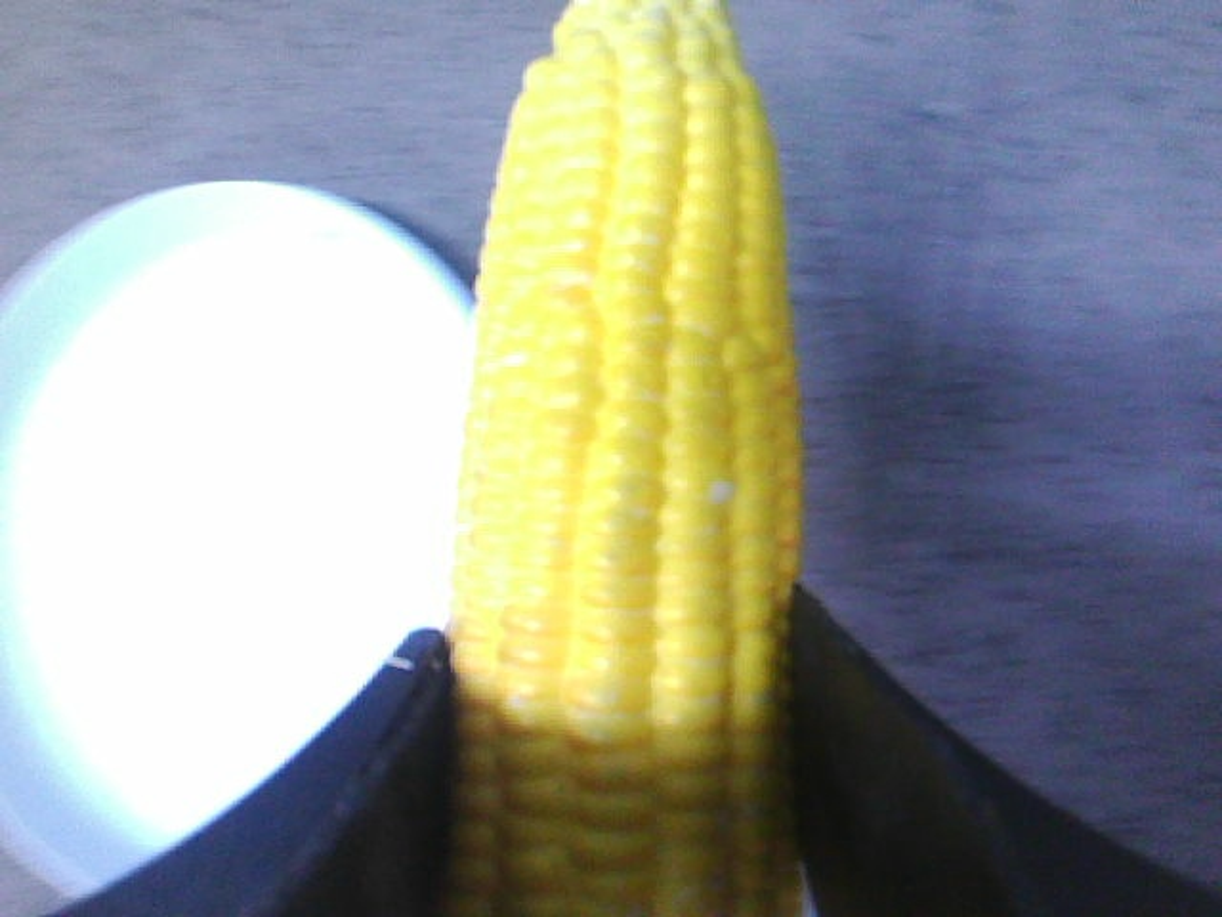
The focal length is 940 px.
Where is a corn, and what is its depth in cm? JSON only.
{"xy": [631, 491], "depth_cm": 10.3}
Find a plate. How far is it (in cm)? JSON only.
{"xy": [235, 358], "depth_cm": 26.4}
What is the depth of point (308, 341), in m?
0.26
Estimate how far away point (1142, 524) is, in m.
0.19
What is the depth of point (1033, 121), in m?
0.22
